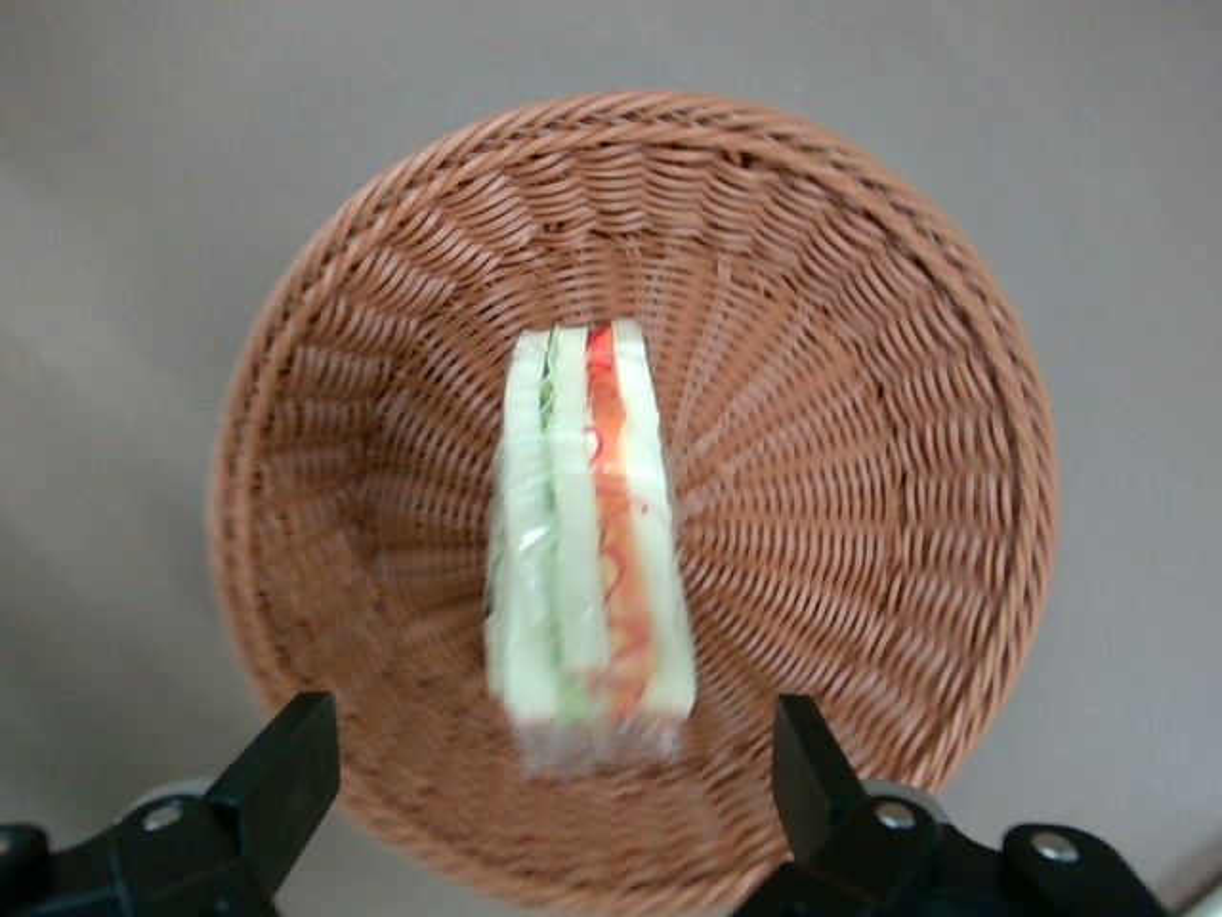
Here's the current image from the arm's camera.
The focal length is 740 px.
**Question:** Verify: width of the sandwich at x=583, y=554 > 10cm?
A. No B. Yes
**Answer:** A.

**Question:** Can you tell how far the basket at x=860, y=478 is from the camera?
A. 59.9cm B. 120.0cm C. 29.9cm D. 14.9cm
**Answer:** C.

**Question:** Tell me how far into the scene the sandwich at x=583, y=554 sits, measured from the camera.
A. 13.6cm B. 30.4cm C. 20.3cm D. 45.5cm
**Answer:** C.

